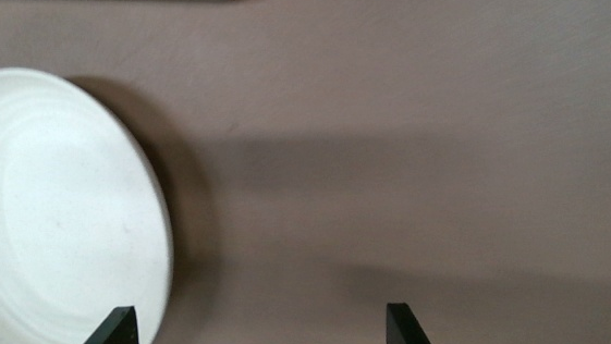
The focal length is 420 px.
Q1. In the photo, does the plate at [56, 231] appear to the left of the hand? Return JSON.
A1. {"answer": true}

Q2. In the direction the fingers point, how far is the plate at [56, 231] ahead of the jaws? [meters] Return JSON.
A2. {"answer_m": 0.115}

